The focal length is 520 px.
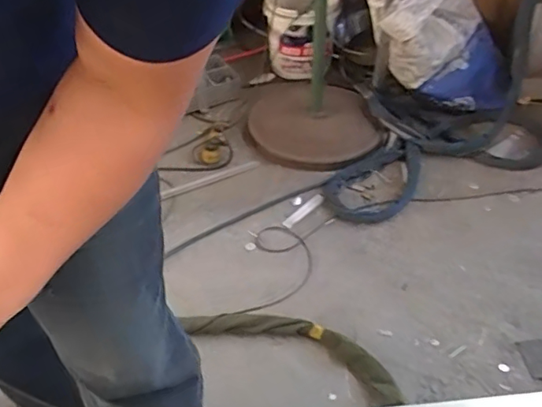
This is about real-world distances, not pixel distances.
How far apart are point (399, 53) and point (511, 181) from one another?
493 millimetres

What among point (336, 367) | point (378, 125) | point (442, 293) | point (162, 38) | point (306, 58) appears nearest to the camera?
point (162, 38)

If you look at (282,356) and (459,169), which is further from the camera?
(459,169)

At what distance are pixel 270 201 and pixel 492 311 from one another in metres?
0.632

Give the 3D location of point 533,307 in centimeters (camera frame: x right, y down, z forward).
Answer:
(62.5, 24.7, 124.5)

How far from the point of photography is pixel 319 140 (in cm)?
160.7

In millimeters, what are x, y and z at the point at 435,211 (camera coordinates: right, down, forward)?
(452, 24, 1440)

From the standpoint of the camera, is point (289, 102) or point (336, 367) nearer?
point (336, 367)

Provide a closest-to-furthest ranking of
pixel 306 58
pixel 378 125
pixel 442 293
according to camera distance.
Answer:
pixel 442 293, pixel 378 125, pixel 306 58

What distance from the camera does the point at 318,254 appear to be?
1326 millimetres

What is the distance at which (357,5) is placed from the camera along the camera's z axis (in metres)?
1.898

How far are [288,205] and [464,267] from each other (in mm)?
481

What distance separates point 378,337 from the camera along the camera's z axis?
1.169m

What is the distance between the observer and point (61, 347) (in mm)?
563

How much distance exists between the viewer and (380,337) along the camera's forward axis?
1.170 metres

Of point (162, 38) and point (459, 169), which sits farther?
point (459, 169)

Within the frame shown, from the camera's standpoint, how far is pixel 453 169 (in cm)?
159.5

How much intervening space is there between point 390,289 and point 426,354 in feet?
0.619

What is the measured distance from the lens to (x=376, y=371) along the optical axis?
107.1 cm

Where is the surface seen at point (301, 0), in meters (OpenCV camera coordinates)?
(0.097, -0.646, 1.677)

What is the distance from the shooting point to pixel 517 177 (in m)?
1.504

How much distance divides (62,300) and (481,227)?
1188 mm

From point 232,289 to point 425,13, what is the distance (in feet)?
3.052
